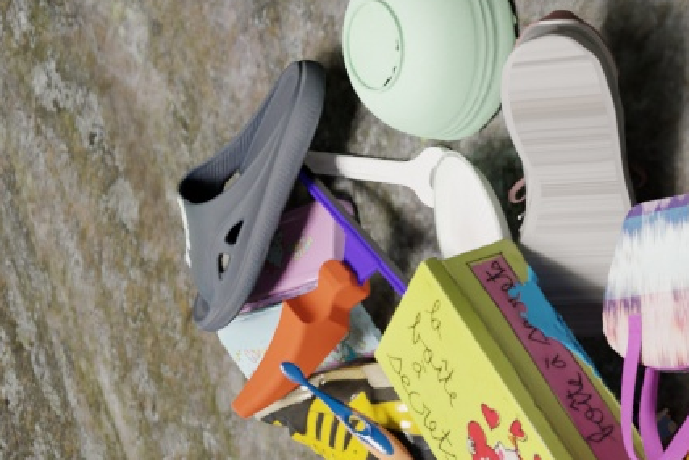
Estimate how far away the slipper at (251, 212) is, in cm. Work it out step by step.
Edges: (306, 59), (201, 330)
True size across the view ≈ 24.6 cm
Size in the image = √((306 − 201)² + (330 − 59)²) = 291 px
Focal length ≈ 1480 px
Distance from the camera = focal length × true size ÷ size in the image = 1480 × 24.6 ÷ 291 = 125.1 cm
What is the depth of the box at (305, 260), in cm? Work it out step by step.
Edges: (298, 206), (350, 362)
True size across the view ≈ 14.8 cm
Size in the image = √((350 − 298)² + (362 − 206)²) = 164 px
Distance from the camera = focal length × true size ÷ size in the image = 1480 × 14.8 ÷ 164 = 133.6 cm
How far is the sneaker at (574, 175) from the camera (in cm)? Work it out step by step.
Edges: (554, 11), (599, 338)
True size across the view ≈ 22.5 cm
Size in the image = √((599 − 554)² + (338 − 11)²) = 330 px
Distance from the camera = focal length × true size ÷ size in the image = 1480 × 22.5 ÷ 330 = 100.9 cm
